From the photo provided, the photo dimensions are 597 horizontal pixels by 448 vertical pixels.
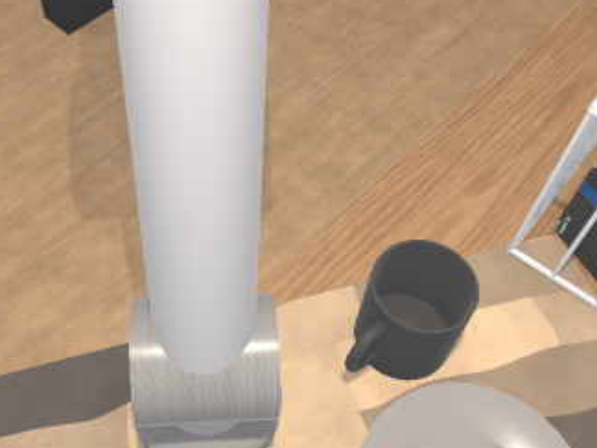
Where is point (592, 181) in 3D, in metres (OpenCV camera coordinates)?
(0.268, -0.038, 0.711)

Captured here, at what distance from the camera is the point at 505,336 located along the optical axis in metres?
0.706

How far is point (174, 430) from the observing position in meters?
0.590

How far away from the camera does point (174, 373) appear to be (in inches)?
20.02

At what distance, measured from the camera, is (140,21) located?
0.338 metres

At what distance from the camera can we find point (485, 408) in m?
0.650

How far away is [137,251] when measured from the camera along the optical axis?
152.5 cm

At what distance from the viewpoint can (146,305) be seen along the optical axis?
0.536 m

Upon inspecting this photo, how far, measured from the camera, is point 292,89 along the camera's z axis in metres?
1.823

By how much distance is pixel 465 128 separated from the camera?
85.5cm
